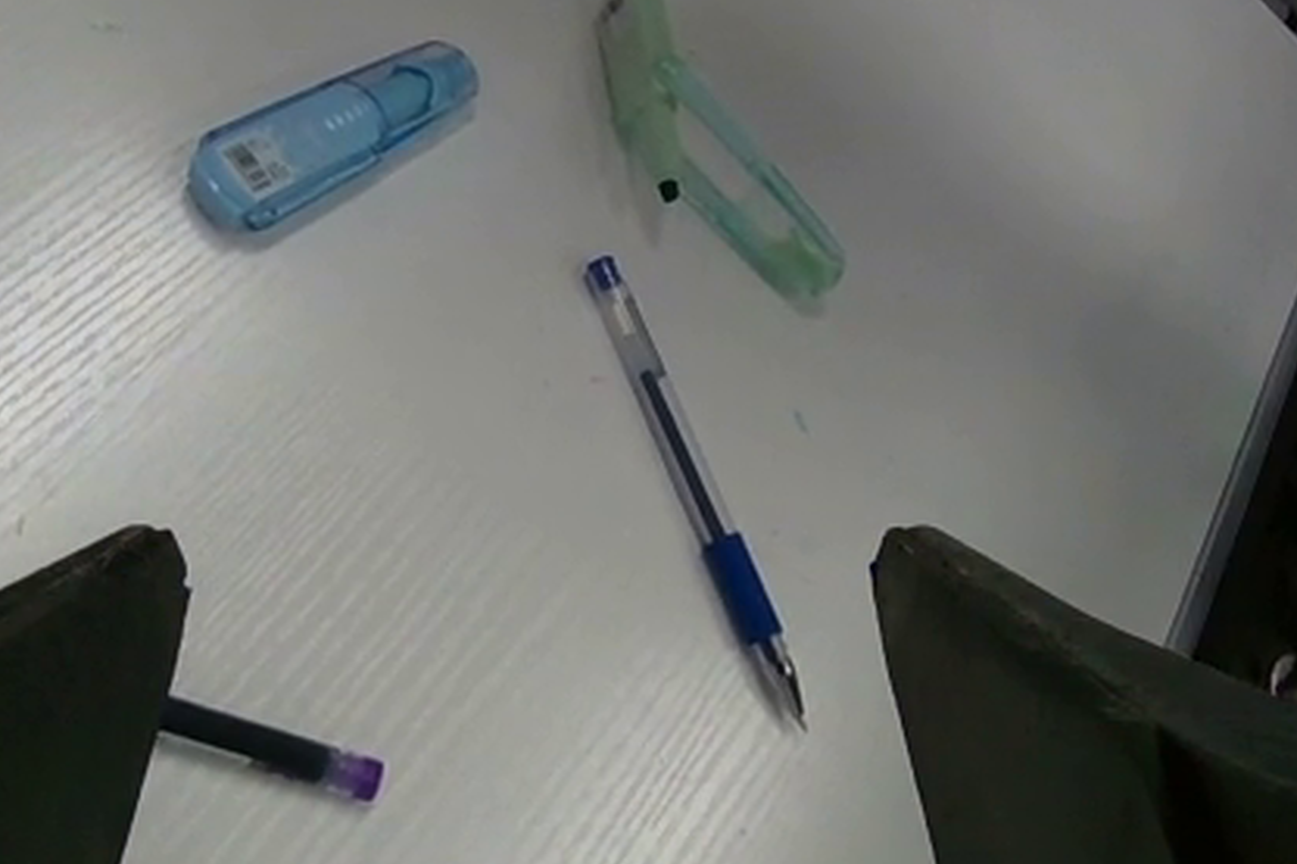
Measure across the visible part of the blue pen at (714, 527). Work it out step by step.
Real size ≈ 13.7 cm
Edges: (597, 259), (799, 722)
Size in the image = √((799 − 597)² + (722 − 259)²) = 505 px
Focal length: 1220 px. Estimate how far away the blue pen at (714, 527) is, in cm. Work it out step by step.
Distance from the camera = focal length × real size ÷ size in the image = 1220 × 13.7 ÷ 505 = 33.1 cm
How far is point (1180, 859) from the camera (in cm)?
7.5
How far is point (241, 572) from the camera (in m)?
0.275
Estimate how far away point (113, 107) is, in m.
0.301
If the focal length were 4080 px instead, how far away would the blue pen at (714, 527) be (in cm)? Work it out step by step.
Distance from the camera = focal length × real size ÷ size in the image = 4080 × 13.7 ÷ 505 = 110.7 cm
